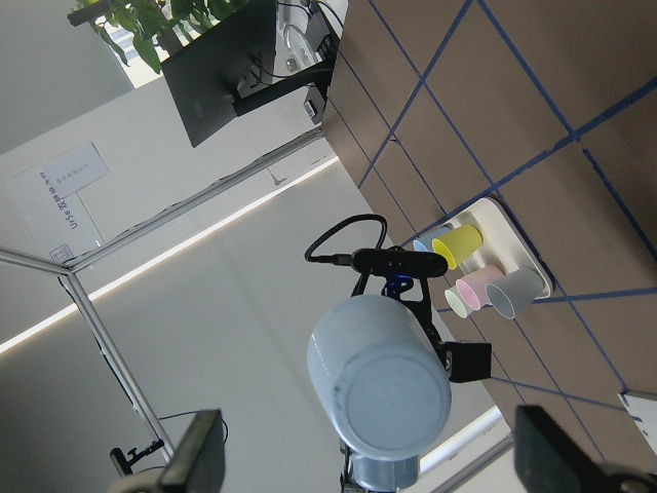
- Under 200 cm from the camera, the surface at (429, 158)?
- yep
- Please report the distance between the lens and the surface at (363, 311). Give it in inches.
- 10.7 in
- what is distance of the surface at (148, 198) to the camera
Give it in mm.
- 2616 mm
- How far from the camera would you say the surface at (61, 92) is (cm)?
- 264.6 cm
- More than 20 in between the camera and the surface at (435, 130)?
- yep
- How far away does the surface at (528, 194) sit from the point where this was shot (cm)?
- 78.9 cm
